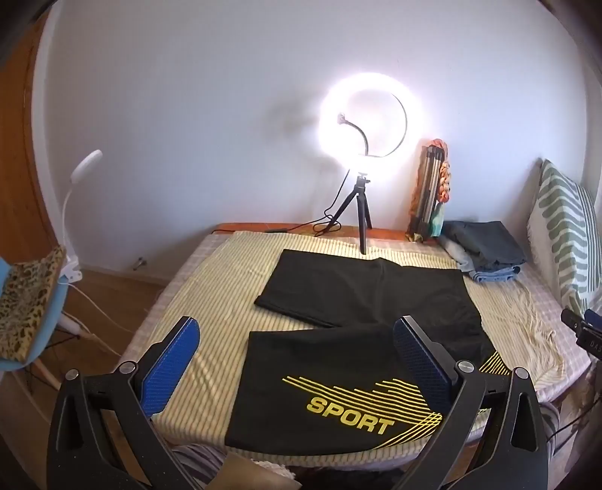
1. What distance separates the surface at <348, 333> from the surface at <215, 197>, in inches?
23.1 inches
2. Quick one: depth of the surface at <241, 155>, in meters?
0.631 meters
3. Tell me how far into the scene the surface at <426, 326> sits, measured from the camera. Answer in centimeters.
38.9 centimeters
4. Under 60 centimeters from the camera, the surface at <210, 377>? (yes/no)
yes
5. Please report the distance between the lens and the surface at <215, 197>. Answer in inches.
28.1 inches
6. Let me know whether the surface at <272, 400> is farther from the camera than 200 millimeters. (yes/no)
yes
